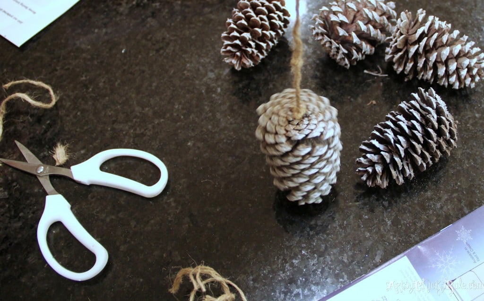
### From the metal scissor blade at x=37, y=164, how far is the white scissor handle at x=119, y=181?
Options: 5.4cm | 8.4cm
8.4cm

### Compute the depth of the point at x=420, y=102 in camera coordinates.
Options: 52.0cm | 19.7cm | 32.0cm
52.0cm

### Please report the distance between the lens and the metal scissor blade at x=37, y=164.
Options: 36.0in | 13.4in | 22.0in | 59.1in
22.0in

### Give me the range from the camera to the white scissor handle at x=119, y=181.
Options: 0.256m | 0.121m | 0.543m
0.543m

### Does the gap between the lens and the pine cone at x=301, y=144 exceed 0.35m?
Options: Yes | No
Yes

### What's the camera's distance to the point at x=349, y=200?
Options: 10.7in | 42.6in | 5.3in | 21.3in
21.3in

